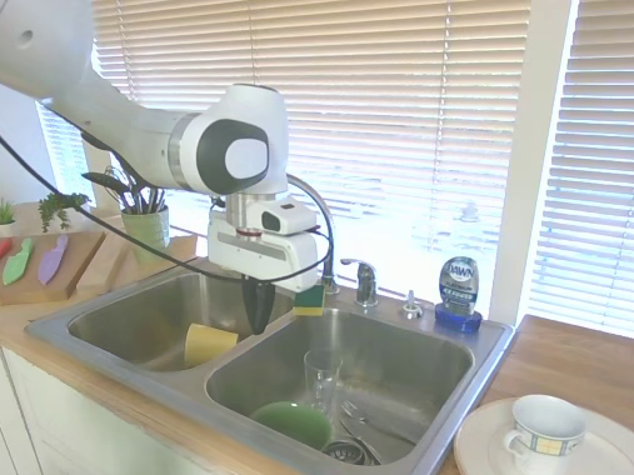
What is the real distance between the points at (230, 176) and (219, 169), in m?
0.016
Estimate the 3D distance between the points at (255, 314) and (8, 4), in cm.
47.8
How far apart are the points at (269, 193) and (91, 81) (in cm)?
23.5
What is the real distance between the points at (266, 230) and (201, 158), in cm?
13.6
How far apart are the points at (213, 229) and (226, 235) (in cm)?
2.9
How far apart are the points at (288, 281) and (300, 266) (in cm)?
3.4
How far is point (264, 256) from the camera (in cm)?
68.0
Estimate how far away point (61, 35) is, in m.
0.374
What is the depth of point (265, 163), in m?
0.596
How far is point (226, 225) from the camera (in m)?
0.716
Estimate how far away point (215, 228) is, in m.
0.735
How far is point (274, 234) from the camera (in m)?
0.642
